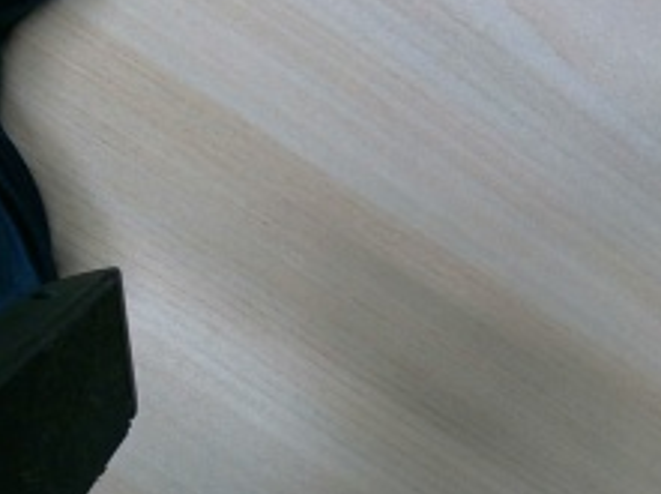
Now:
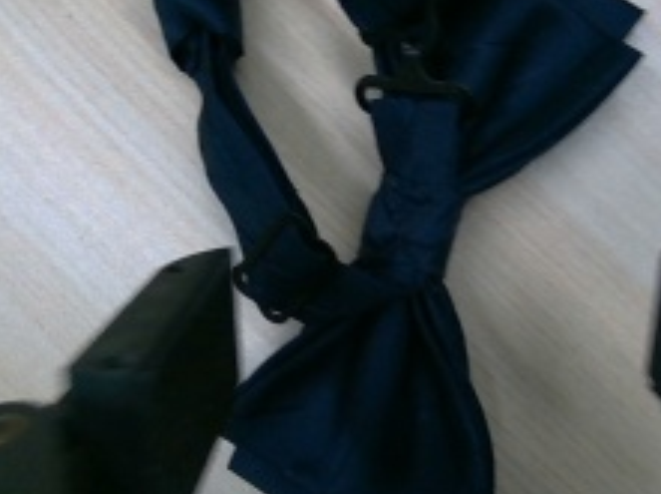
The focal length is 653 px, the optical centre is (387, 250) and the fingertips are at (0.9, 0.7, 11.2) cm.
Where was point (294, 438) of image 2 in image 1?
out of view
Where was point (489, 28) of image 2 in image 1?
out of view
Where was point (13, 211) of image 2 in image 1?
out of view
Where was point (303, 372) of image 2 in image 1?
out of view
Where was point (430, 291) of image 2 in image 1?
out of view
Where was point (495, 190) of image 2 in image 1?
[35, 23]
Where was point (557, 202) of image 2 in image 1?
[97, 26]
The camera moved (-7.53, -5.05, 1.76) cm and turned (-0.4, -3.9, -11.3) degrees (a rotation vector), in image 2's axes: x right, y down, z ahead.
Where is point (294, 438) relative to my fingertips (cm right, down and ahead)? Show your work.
Match in image 1: out of view, so can't triangulate
Depth by eye ≈ 11.7 cm
Right of the camera = (x − centre x) × depth / focal length = (294 − 387) × 11.7 / 653 = -1.7 cm
Down from the camera = (y − centre y) × depth / focal length = (438 − 250) × 11.7 / 653 = 3.4 cm
From the fingertips = (right, down, depth) − fingertips = (-1.7, 3.4, 11.7) − (0.9, 0.7, 11.2) = (-2.6, 2.7, 0.5) cm
Between the fingers? no
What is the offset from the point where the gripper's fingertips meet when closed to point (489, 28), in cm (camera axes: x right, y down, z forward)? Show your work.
Match in image 1: out of view, so can't triangulate
Depth by eye ≈ 11.9 cm
Right of the camera = (x − centre x) × depth / focal length = (489 − 387) × 11.9 / 653 = 1.9 cm
Down from the camera = (y − centre y) × depth / focal length = (28 − 250) × 11.9 / 653 = -4.0 cm
From the fingertips = (right, down, depth) − fingertips = (1.9, -4.0, 11.9) − (0.9, 0.7, 11.2) = (1.0, -4.7, 0.7) cm
Between the fingers? no
